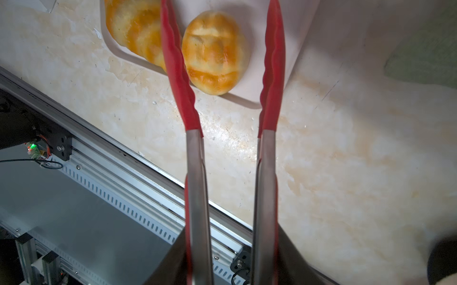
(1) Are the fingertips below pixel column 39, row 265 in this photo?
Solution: no
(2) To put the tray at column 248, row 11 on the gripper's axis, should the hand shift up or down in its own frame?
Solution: up
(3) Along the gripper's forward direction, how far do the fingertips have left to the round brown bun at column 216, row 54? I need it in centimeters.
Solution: 12.4 centimeters
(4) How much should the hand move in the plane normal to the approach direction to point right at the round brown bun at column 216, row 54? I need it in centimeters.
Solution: 1.5 centimeters to the left, then 8.7 centimeters up
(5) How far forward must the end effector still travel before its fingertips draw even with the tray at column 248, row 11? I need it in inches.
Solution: 6.6 inches
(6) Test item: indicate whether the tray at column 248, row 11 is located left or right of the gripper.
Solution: right
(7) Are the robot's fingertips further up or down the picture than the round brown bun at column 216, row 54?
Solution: down
